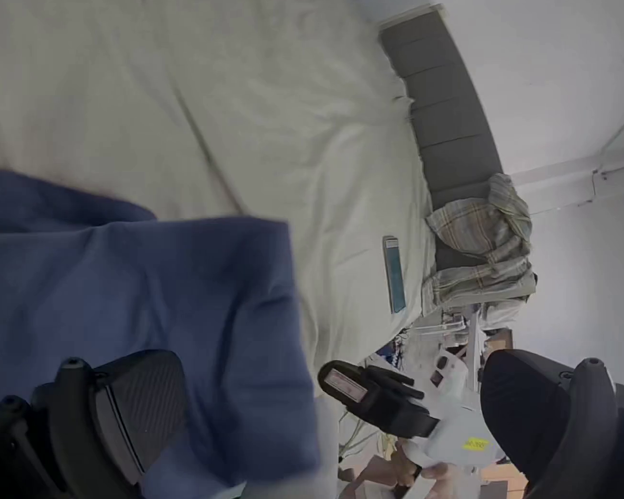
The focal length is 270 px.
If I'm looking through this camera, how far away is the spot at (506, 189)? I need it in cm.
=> Around 62.4 cm.
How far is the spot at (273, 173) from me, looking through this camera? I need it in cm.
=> The depth is 28.6 cm.
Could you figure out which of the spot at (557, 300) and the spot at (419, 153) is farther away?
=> The spot at (557, 300) is the more distant one.
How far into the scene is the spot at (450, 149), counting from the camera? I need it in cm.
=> About 76.3 cm.
